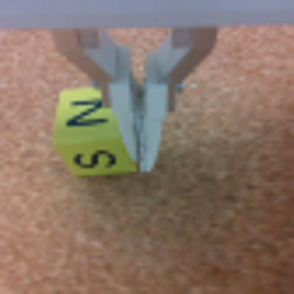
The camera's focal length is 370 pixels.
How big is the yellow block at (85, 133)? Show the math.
Actual size ≈ 4.4 cm
Endpoints: (68, 91), (102, 172)
Apparent size = √((102 - 68)² + (172 - 91)²) = 88 px
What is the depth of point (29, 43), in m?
0.27
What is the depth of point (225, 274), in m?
0.16
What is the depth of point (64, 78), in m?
0.25
